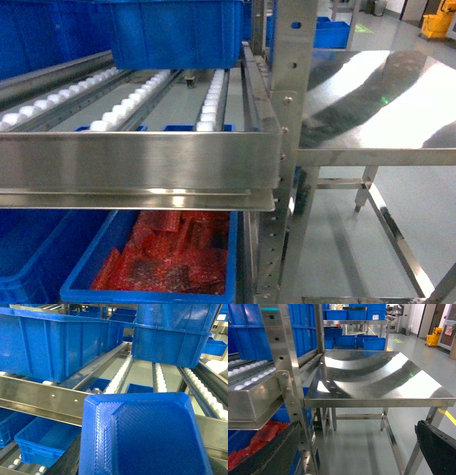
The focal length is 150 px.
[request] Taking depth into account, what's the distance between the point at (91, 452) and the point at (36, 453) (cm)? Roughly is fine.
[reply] Approx. 79 cm
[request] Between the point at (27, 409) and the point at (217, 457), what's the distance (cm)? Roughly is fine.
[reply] Approx. 47 cm
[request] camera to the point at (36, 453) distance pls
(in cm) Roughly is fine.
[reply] Approx. 70 cm
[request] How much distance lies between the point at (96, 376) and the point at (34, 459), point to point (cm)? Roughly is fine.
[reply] Approx. 56 cm
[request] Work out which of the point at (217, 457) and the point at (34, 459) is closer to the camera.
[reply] The point at (217, 457)
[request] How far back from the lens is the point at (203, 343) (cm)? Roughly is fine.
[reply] Approx. 66 cm
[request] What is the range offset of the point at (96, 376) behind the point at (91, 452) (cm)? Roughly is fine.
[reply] Approx. 46 cm
